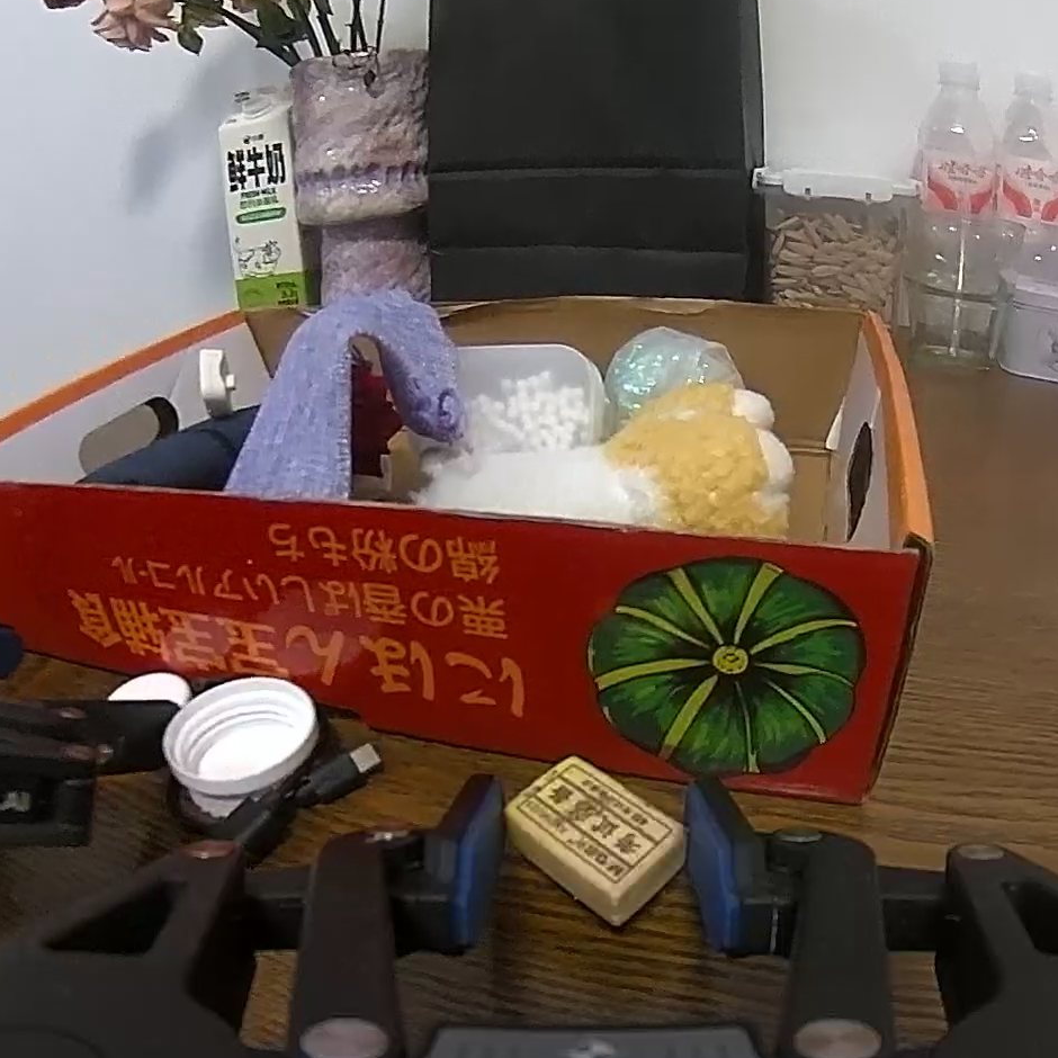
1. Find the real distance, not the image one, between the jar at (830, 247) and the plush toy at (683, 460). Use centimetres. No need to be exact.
About 39 cm, straight-line.
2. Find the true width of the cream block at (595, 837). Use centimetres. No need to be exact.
2 cm
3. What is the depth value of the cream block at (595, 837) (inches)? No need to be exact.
Roughly 6 in from the viewpoint.
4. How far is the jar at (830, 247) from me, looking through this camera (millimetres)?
Approximately 533 mm.
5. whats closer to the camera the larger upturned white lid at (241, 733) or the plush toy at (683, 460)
Going with the larger upturned white lid.
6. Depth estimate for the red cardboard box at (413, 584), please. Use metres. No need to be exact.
It's about 0.18 m away.
